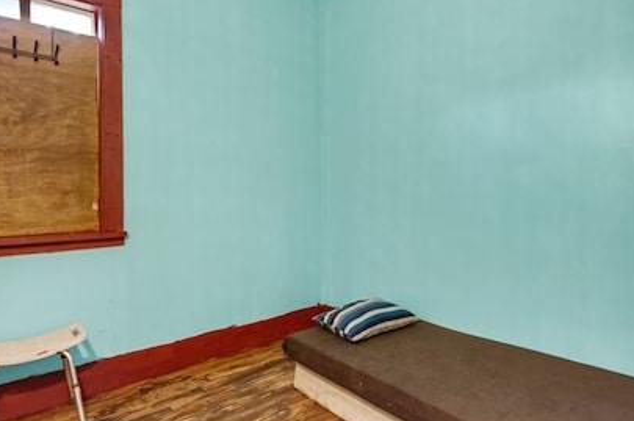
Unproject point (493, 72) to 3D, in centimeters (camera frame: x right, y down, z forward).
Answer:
(104, -81, 226)

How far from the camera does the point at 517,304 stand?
2.20 m

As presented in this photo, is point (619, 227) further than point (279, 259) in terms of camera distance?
No

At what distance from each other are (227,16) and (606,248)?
2813 mm

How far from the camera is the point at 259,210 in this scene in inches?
125

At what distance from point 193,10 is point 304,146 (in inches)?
50.6

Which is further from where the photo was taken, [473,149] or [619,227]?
[473,149]

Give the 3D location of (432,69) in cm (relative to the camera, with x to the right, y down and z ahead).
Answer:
(78, -94, 259)

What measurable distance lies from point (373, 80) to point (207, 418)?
8.02 ft

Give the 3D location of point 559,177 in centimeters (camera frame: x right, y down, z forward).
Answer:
(127, -17, 200)

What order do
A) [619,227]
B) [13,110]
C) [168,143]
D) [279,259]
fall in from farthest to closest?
[279,259] → [168,143] → [13,110] → [619,227]

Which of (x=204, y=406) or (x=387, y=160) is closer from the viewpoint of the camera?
(x=204, y=406)

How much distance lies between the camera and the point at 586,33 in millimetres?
1888

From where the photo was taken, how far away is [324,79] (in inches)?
136

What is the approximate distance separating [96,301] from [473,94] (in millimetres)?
2581

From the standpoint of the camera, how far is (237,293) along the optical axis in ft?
10.1

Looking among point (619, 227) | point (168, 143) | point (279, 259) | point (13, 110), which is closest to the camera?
point (619, 227)

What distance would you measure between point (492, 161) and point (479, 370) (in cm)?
114

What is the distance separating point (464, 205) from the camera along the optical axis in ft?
8.00

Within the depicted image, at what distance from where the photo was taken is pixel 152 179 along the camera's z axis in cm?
269

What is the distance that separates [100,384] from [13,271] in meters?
0.82

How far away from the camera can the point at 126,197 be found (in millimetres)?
2597

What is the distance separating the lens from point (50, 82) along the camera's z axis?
2339 millimetres
